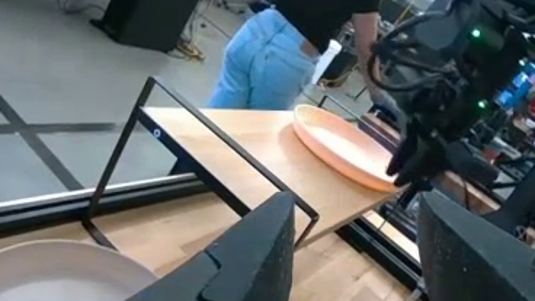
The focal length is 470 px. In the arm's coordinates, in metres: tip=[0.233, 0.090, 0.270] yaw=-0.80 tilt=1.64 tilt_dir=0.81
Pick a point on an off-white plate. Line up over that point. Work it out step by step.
Off-white plate: at (41, 272)
Going straight down, the gripper lands: below the picture
Gap right in the picture ≈ -0.125 m
Gap up in the picture ≈ 0.252 m
Picture right, in the arm's axes = (cos(yaw), sin(yaw)) = (cos(-0.80), sin(-0.80)) = (0.697, -0.717)
Picture up, in the arm's axes = (-sin(yaw), cos(yaw)) = (0.717, 0.697)
Move = gap right × picture right + gap up × picture up = -0.125 × (0.697, -0.717) + 0.252 × (0.717, 0.697) = (0.094, 0.265) m
New position = tip + move = (0.233, 0.090) + (0.094, 0.265) = (0.327, 0.355) m
Distance to move = √(0.094² + 0.265²) = 0.281 m
Already lined up (within 0.02 m)? 0.281 ≥ 0.02, so no
